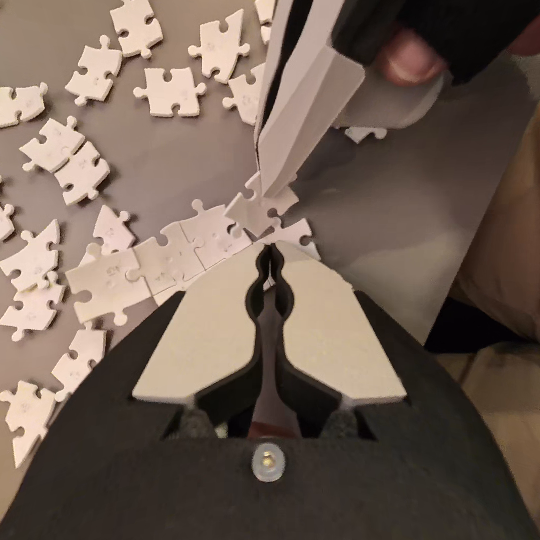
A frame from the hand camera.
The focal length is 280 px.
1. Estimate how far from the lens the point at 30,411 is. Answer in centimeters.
15 cm
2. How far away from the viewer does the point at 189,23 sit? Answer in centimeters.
16 cm
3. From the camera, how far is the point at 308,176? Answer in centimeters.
15 cm
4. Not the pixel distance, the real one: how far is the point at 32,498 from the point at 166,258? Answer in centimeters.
10 cm
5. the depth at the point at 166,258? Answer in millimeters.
138 mm
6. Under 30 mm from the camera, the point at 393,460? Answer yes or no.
no
